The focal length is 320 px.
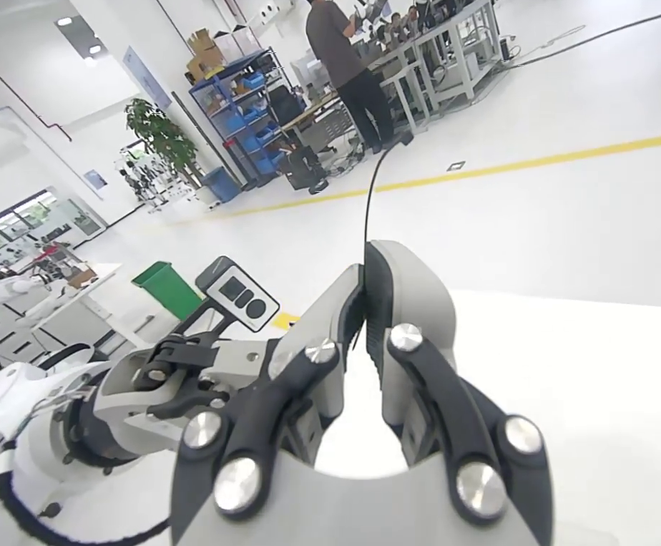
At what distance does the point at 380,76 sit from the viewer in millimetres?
3312

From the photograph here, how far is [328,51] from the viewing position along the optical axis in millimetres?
2969

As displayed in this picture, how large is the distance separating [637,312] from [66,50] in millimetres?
8052

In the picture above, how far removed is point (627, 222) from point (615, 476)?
1.418 m

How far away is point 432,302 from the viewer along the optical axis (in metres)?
0.093

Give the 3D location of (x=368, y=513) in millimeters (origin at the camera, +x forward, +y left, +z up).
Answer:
(55, -7, -40)

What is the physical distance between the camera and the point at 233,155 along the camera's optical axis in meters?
4.928

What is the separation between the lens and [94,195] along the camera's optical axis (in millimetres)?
6116

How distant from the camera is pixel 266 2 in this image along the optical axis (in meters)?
5.602

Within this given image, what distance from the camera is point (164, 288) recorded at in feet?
8.051

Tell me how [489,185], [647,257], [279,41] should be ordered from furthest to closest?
1. [279,41]
2. [489,185]
3. [647,257]

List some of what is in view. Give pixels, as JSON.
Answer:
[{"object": "thin black zip tie", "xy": [369, 194]}]

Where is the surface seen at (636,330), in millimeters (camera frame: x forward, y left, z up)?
(298, -314, -58)

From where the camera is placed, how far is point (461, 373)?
1.208 feet

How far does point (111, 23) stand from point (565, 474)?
558.6cm

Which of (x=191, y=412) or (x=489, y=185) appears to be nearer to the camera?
(x=191, y=412)

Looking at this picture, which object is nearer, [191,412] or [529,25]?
[191,412]

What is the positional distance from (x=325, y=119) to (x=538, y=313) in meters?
3.968
